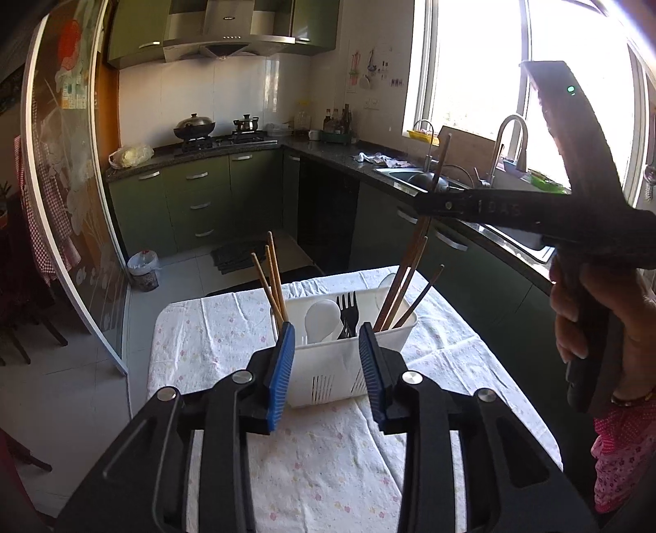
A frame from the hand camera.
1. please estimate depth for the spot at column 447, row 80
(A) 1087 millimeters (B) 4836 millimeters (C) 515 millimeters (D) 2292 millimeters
A
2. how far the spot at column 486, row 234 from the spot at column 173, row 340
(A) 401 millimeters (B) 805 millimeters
B
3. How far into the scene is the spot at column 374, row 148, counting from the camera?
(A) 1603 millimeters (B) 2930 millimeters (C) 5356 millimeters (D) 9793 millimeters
A
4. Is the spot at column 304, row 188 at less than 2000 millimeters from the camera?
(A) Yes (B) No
A
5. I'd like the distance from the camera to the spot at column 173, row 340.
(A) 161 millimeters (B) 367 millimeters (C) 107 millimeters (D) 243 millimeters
B
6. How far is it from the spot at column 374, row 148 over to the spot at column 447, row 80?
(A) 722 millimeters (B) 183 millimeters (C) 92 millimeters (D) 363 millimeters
A
